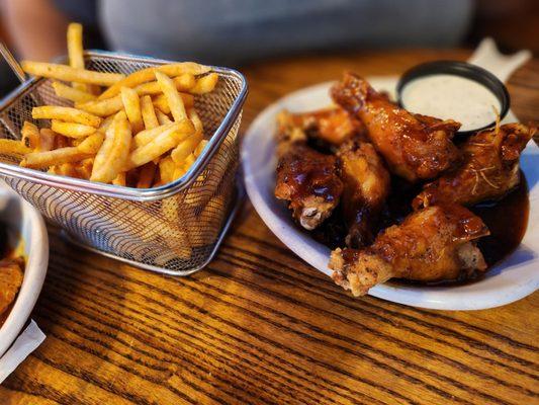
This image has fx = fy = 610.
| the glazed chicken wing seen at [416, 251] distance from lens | 0.300 meters |
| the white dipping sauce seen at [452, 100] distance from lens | 0.393 meters |
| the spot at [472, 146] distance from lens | 0.340 meters |
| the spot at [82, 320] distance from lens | 0.335 meters |
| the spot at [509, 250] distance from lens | 0.327 meters |
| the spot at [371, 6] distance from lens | 0.516 meters |
